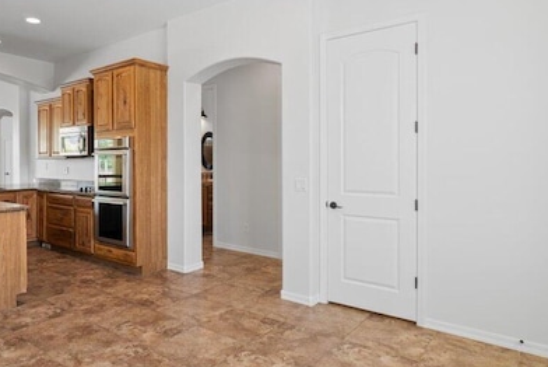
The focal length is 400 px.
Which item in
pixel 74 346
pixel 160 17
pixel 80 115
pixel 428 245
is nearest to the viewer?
pixel 74 346

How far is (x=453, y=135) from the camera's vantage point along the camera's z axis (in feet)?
11.2

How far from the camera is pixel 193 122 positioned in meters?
4.99

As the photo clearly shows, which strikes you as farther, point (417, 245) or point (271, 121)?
point (271, 121)

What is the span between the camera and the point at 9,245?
3.50 meters

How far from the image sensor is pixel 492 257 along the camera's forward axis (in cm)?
331

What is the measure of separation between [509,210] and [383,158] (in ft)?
3.21

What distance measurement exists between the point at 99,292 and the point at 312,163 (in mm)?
2610

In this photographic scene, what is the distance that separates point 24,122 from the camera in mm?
7086

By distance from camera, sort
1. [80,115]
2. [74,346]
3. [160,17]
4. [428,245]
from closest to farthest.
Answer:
[74,346] < [428,245] < [160,17] < [80,115]

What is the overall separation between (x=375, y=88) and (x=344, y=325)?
206 cm

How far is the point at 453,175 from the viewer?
3.43 meters

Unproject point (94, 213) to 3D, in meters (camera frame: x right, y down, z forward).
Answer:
(-2.47, 0.41, 5.19)

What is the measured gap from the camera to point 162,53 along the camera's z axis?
5.17 meters

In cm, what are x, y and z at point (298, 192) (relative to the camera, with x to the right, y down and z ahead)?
(22, 9, 405)

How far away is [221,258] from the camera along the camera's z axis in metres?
5.69

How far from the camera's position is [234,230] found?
632cm

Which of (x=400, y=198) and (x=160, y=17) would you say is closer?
(x=400, y=198)

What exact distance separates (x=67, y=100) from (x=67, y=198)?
63.5 inches

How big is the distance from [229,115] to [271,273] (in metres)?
2.62

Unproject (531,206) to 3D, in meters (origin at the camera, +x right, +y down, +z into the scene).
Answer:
(1.81, 0.16, 3.17)

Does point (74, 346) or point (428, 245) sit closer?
point (74, 346)

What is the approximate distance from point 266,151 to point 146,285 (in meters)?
2.59
